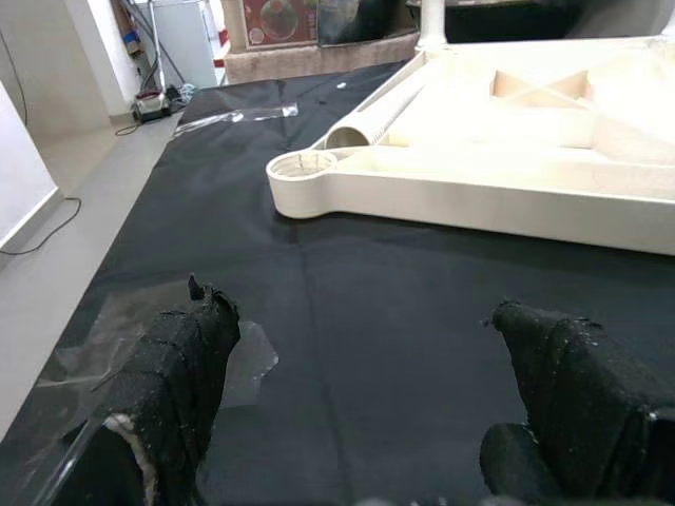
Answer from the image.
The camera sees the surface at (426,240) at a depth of 12 inches.
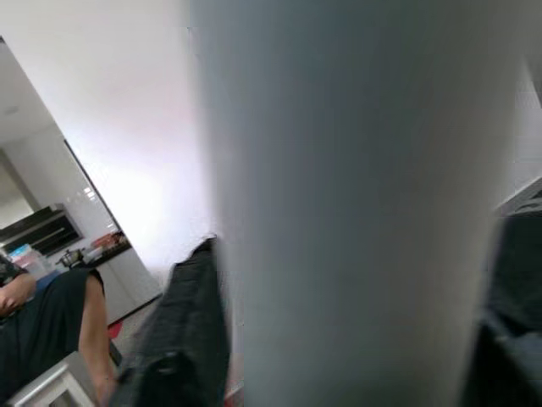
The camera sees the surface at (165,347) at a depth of 2 inches.
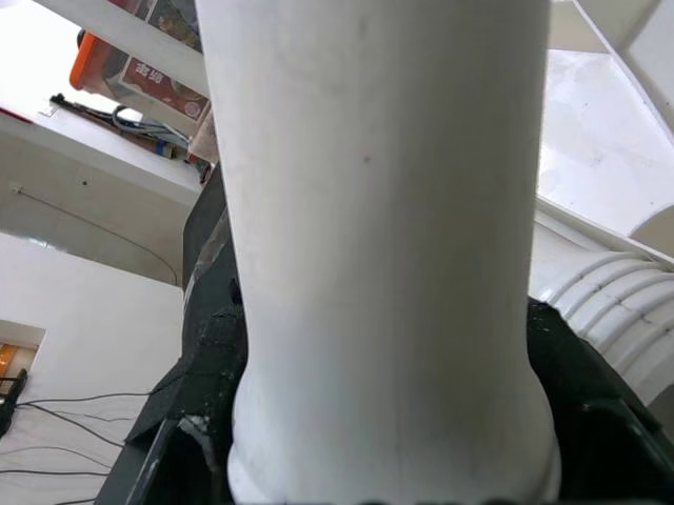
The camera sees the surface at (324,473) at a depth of 2 inches.
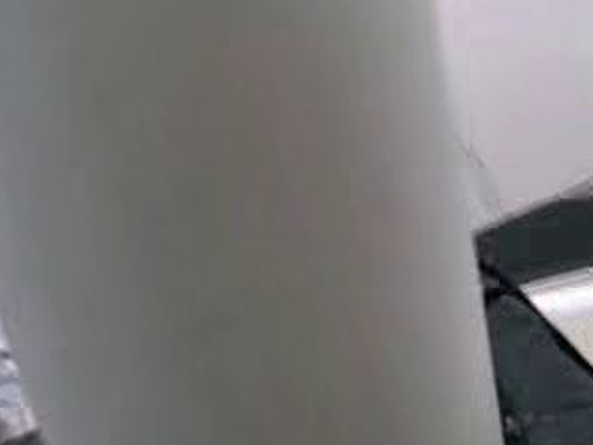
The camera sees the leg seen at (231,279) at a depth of 2 inches.
